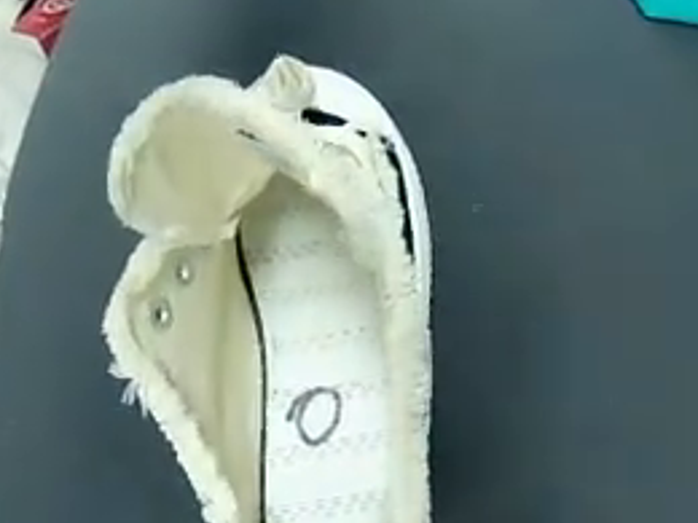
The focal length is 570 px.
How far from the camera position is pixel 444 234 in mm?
277

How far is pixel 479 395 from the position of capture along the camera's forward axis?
0.239 meters

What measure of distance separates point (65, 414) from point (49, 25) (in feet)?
5.904

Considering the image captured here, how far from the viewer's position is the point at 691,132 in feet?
0.983

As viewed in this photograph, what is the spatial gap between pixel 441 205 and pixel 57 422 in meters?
0.226

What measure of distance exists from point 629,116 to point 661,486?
0.709ft

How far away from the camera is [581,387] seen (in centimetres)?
23.6

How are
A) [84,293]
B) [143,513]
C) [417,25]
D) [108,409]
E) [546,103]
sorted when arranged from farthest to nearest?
1. [417,25]
2. [546,103]
3. [84,293]
4. [108,409]
5. [143,513]

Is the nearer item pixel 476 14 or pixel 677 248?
pixel 677 248

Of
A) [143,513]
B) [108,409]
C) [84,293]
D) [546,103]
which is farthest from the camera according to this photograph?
[546,103]

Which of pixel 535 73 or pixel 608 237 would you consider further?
pixel 535 73

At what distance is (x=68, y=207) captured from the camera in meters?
0.312

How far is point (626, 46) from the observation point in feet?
1.103

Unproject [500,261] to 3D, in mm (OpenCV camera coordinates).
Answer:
(73, -1, 268)

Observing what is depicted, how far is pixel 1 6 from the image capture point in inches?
75.19

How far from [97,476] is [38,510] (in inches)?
1.63

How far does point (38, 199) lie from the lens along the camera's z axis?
319 mm

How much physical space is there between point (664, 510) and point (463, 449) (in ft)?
0.326

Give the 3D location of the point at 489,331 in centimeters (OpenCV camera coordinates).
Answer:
(6.5, 3.1, 25.2)

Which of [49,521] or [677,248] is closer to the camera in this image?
[49,521]

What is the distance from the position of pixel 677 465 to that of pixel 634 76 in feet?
0.805

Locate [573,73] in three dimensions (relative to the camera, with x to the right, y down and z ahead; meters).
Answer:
(0.137, -0.124, 0.324)

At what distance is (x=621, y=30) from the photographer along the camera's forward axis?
34.4 centimetres
